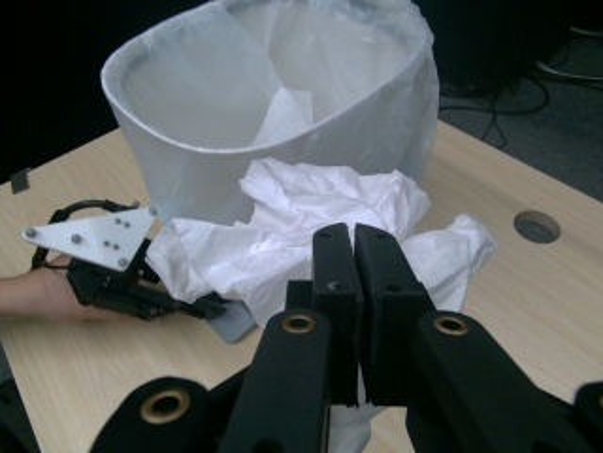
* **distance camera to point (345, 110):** 22.1 cm
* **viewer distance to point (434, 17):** 166.5 cm
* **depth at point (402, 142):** 26.0 cm
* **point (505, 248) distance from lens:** 44.2 cm
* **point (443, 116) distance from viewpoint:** 171.1 cm
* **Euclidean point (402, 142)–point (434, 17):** 168.8 cm
